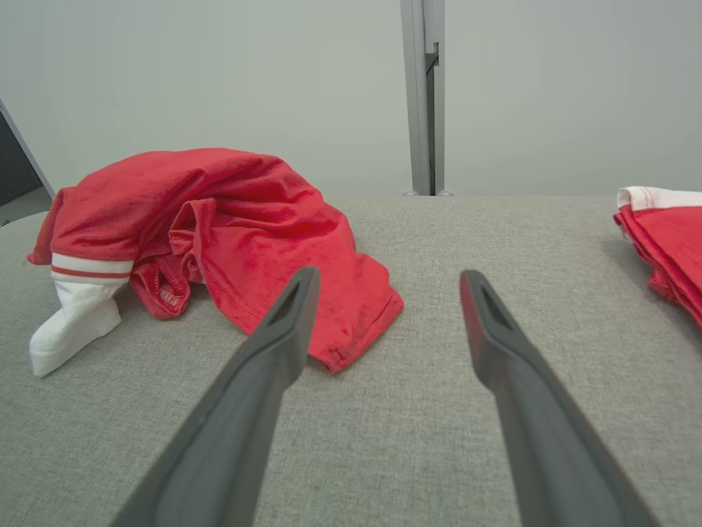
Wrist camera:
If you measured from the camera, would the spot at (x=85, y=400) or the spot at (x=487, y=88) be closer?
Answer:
spot at (x=85, y=400)
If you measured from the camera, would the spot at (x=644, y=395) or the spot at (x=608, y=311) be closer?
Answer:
spot at (x=644, y=395)
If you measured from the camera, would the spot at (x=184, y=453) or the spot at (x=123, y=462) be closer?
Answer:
spot at (x=184, y=453)
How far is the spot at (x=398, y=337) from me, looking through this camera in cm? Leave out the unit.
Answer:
21.9
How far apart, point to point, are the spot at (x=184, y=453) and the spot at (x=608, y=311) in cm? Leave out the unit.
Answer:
24.0
